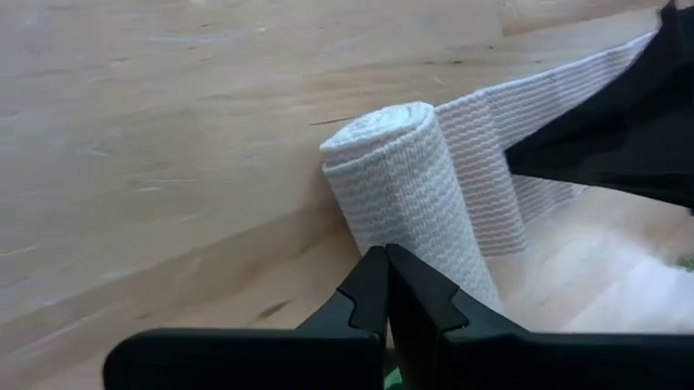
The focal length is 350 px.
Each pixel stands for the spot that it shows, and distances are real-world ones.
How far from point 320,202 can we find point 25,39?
0.091m

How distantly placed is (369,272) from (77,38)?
0.314ft

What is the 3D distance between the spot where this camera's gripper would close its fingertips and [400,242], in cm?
1.0

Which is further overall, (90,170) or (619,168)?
(619,168)

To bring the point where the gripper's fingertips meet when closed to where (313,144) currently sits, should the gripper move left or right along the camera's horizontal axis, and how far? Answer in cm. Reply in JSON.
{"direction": "left", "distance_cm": 2.3}

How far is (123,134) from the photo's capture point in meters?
0.097

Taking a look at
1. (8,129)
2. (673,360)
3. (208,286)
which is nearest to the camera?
(673,360)

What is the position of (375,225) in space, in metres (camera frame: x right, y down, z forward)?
(0.009, 0.009, 0.117)

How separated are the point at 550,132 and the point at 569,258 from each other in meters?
0.102

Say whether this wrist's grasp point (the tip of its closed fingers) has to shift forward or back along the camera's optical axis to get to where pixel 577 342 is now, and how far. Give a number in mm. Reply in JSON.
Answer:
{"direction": "back", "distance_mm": 75}

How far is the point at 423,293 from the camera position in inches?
2.81

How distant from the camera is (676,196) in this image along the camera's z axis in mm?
140

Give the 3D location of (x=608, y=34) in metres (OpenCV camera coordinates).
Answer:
(0.155, -0.099, 0.208)

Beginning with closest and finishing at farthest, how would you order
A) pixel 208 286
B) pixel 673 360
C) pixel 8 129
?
pixel 673 360, pixel 8 129, pixel 208 286

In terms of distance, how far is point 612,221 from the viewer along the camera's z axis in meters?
0.237

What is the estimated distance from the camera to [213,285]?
0.374 feet

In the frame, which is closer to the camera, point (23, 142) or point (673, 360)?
point (673, 360)

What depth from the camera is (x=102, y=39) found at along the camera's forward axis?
0.092 meters

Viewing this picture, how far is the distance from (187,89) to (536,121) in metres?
0.161

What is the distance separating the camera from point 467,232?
131mm

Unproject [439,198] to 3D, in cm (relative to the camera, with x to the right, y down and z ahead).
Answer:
(3.1, 0.0, 12.0)

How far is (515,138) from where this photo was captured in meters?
0.170

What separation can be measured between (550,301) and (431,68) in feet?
0.525

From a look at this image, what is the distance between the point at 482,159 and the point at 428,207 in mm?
53

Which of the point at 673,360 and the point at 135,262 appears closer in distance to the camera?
the point at 673,360

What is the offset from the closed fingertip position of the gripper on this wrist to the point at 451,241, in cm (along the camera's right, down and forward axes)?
(2.6, -0.4, 1.4)

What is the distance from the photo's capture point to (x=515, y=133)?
170 millimetres
